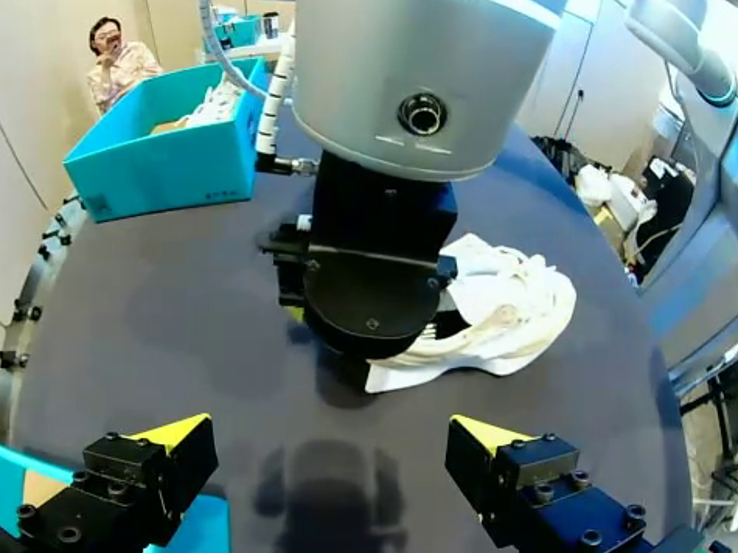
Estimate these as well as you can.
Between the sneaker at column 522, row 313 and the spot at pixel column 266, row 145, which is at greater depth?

When the sneaker at column 522, row 313 and the spot at pixel column 266, row 145 are compared by camera distance, the farther is the sneaker at column 522, row 313.

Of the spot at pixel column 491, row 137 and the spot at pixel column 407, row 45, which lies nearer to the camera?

In the depth comparison of the spot at pixel column 491, row 137 and the spot at pixel column 407, row 45, the closer one is the spot at pixel column 407, row 45.

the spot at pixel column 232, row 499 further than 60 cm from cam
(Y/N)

N

